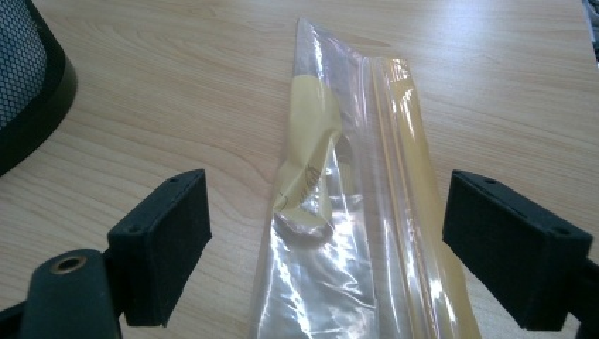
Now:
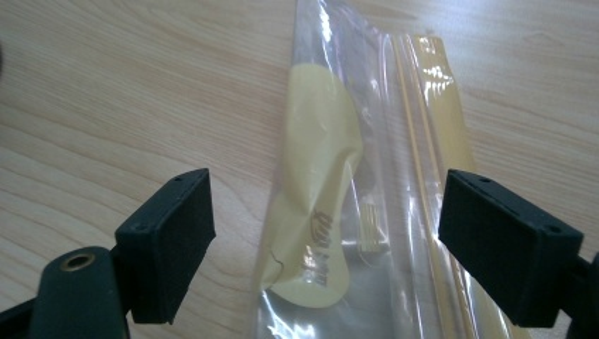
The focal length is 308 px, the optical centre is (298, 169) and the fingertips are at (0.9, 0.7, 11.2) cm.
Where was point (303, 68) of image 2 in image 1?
[300, 78]
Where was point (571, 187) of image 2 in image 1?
[496, 158]
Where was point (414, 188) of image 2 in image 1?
[382, 161]
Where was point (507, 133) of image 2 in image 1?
[452, 124]
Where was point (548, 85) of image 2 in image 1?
[486, 90]
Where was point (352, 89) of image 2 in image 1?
[336, 92]
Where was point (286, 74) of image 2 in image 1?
[288, 86]
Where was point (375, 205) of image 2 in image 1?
[351, 167]
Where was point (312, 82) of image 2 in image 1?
[307, 87]
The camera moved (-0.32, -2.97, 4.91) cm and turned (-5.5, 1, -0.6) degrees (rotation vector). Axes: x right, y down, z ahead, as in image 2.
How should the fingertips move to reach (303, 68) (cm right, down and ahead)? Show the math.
In image 1: (300, 78)
Lens distortion: small
With the camera's turn undone = (300, 78) rotated by (5.5, -1, 0.6) degrees = (296, 45)
Shift in y = 45 - 68 = -23 px
Pixels from centre = 45 - 169 = -124 px
Depth = (focal length * move down - pixels from centre * move ahead) / shift = (308 * (-2.97) - (-124) * 4.91) / (-23) = (-914.76 - (-608.84)) / (-23) = -305.92 / (-23) = 13.3 cm
Right of the camera = (x - centre x) * depth / focal length = (303 - 298) * 13.3 / 308 = 0.2 cm
Down from the camera = (y - centre y) * depth / focal length = (68 - 169) * 13.3 / 308 = -4.4 cm
From the fingertips = (right, down, depth) - fingertips = (0.2, -4.4, 13.3) - (0.9, 0.7, 11.2) = (-0.7, -5.1, 2.1) cm
Between the fingers? no
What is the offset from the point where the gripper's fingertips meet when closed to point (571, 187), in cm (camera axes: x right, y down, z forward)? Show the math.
In image 1: (496, 158)
Lens distortion: small
With the camera's turn undone = (496, 158) rotated by (5.5, -1, 0.6) degrees = (490, 131)
Shift in x = 490 - 571 = -81 px
Pixels from centre = 490 - 298 = 192 px
Depth = (focal length * move right - pixels from centre * move ahead) / shift = (308 * (-0.32) - 192 * 4.91) / (-81) = (-98.56 - 942.72) / (-81) = -1041.28 / (-81) = 12.9 cm
Right of the camera = (x - centre x) * depth / focal length = (571 - 298) * 12.9 / 308 = 11.4 cm
Down from the camera = (y - centre y) * depth / focal length = (187 - 169) * 12.9 / 308 = 0.8 cm
From the fingertips = (right, down, depth) - fingertips = (11.4, 0.8, 12.9) - (0.9, 0.7, 11.2) = (10.5, 0.1, 1.7) cm
Between the fingers? no
